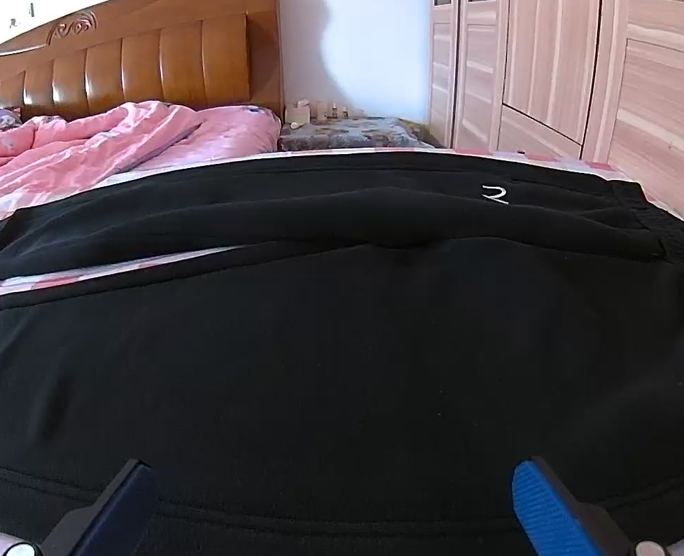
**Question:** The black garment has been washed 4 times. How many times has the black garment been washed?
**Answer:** The black garment has been washed 4 times.

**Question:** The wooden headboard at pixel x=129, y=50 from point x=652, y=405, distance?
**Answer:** about 188.2 centimetres

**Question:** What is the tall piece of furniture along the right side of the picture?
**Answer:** A light wood wardrobe

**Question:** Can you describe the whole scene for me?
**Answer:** This is a bedroom where a large black garment is spread out on a bed, with the two gripper tips showing at the bottom corners. Behind it are rumpled pink bedding, a carved brown headboard and a small surface holding several little items. Pale wooden cabinetry stands on the right against a light-coloured wall.

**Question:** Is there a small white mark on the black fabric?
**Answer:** Yes, there is a small white mark on the black fabric toward the upper right.

